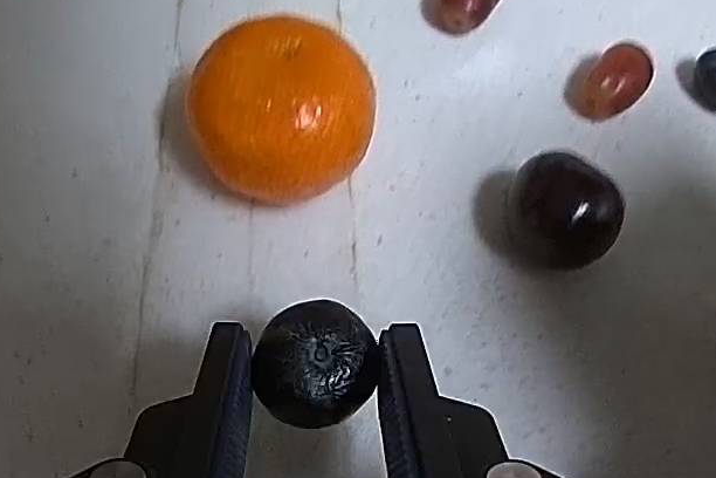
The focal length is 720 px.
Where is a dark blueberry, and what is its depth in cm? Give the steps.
Pixel: (316, 362)
Edges: (276, 316), (352, 414)
Size in the image = √((352 - 276)² + (414 - 316)²) = 124 px
True size ≈ 2.1 cm
Depth = focal length × true size / size in the image = 720 × 2.1 / 124 = 12.2 cm
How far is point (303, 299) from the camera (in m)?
0.163
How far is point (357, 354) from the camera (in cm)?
11.5
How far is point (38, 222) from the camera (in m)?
0.171
